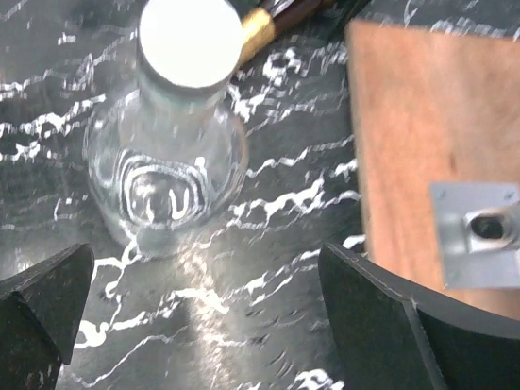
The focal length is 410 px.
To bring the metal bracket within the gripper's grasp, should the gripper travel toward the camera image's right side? yes
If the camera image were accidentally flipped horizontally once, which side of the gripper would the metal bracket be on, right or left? left
